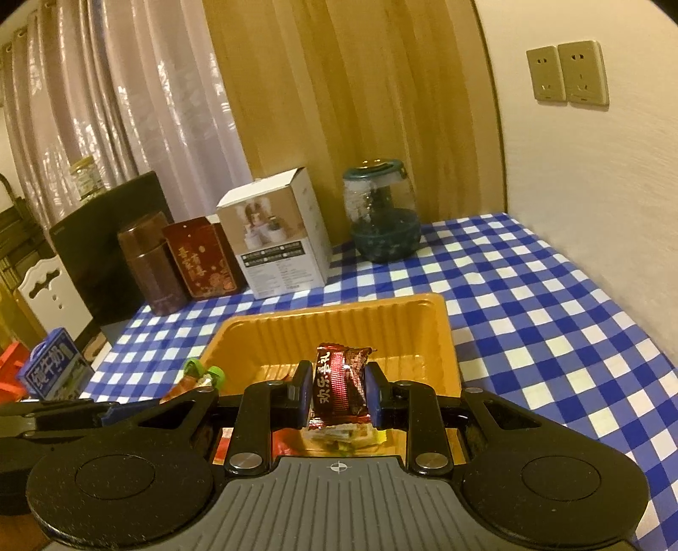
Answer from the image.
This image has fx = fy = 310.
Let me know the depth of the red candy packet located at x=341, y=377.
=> 13 centimeters
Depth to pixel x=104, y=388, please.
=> 42 centimeters
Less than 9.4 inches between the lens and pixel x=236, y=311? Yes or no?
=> no
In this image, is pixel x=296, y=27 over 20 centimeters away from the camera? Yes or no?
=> yes
